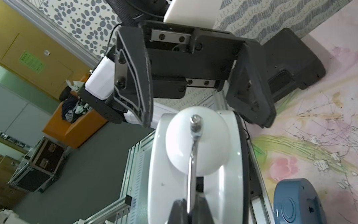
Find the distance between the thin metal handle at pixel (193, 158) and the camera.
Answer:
10.9 centimetres
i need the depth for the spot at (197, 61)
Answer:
22.4 centimetres
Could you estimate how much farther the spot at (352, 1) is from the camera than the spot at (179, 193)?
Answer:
44.9 centimetres
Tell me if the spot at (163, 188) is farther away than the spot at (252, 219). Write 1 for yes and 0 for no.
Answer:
0
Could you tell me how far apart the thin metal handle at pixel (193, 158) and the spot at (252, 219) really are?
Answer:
46.6 centimetres
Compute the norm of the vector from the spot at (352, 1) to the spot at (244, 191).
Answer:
70.4 centimetres
